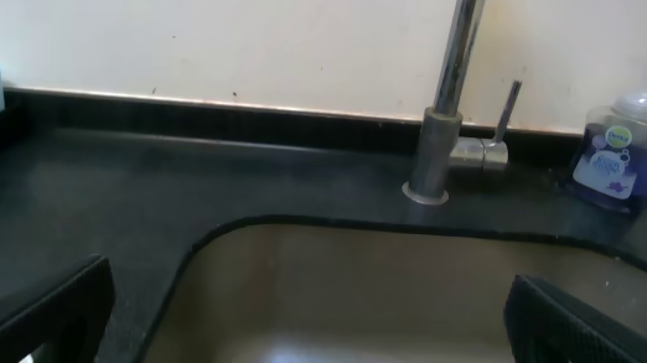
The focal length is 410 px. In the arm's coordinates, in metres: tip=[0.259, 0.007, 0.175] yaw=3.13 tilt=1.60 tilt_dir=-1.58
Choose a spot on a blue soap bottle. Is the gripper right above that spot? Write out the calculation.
Blue soap bottle: pixel (629, 140)
Spot straight below the gripper: below the picture
Offset right in the picture ≈ 0.309 m
Offset up in the picture ≈ 0.289 m
Picture right, in the arm's axes = (cos(yaw), sin(yaw)) = (cos(3.13), sin(3.13)) = (-1.000, 0.012)
Picture up, in the arm's axes = (-sin(yaw), cos(yaw)) = (-0.012, -1.000)
Move = offset right * picture right + offset up * picture up = 0.309 * (-1.000, 0.012) + 0.289 * (-0.012, -1.000) = (-0.312, -0.285) m
Target = tip + move = (0.259, 0.007) + (-0.312, -0.285) = (-0.053, -0.278) m
Distance to move = sqrt((-0.312)^2 + (-0.285)^2) = 0.423 m
Lined up (within 0.02 m)? 0.423 >= 0.02, so no
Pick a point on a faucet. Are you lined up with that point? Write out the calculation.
Faucet: pixel (448, 150)
Spot straight below the gripper: below the picture
Offset right in the picture ≈ 0.128 m
Offset up in the picture ≈ 0.272 m
Picture right, in the arm's axes = (cos(yaw), sin(yaw)) = (cos(3.13), sin(3.13)) = (-1.000, 0.012)
Picture up, in the arm's axes = (-sin(yaw), cos(yaw)) = (-0.012, -1.000)
Move = offset right * picture right + offset up * picture up = 0.128 * (-1.000, 0.012) + 0.272 * (-0.012, -1.000) = (-0.131, -0.270) m
Target = tip + move = (0.259, 0.007) + (-0.131, -0.270) = (0.128, -0.263) m
Distance to move = sqrt((-0.131)^2 + (-0.270)^2) = 0.300 m
Lined up (within 0.02 m)? 0.300 >= 0.02, so no
